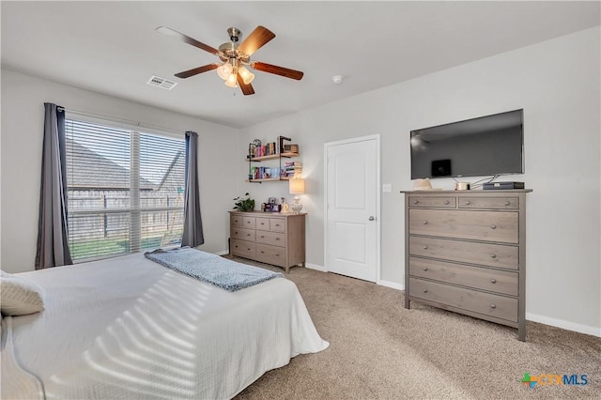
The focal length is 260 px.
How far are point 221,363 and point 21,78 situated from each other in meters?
3.88

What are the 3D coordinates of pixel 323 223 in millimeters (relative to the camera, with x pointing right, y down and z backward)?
(357, 357, -4043)

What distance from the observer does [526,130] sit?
2.43 metres

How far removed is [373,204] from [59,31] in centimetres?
357

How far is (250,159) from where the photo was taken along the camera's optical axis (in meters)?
4.86

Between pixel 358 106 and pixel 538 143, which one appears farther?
pixel 358 106

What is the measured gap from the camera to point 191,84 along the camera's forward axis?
3221 mm

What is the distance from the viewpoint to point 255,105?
397cm

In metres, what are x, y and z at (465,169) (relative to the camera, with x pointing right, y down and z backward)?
(1.70, -0.31, -2.68)

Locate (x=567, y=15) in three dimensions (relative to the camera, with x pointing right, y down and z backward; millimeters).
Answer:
(2071, -1431, -2018)

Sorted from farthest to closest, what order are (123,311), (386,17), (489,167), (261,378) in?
(489,167)
(386,17)
(261,378)
(123,311)

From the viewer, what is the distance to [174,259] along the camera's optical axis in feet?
7.73

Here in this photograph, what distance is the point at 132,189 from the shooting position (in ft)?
12.8

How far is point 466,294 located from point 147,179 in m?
4.38

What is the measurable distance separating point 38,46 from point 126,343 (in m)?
2.90

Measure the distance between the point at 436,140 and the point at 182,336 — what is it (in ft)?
9.67

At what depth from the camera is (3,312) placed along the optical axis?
1.26 meters

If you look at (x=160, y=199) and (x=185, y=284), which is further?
(x=160, y=199)

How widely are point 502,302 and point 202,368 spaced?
2.33 m

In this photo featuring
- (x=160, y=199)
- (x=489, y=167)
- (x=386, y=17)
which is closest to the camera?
(x=386, y=17)

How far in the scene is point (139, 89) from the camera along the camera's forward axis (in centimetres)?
336

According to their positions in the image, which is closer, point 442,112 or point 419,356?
point 419,356

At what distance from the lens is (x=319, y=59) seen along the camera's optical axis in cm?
264
